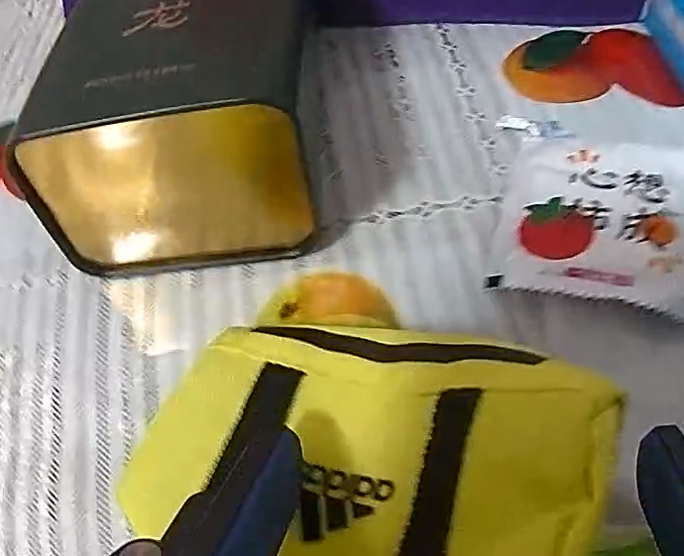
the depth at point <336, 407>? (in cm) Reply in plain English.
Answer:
The range from the camera to point <336, 407> is 12.3 centimeters.
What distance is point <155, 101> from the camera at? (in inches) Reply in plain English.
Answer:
The distance between the lens and point <155, 101> is 5.3 inches.
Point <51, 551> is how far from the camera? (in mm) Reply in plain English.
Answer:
The camera sees point <51, 551> at a depth of 139 millimeters.
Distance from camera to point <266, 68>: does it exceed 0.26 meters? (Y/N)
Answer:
N
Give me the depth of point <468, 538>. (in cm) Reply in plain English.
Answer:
Point <468, 538> lies at roughly 9.8 centimeters from the camera.
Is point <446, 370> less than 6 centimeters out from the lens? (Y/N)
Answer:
N
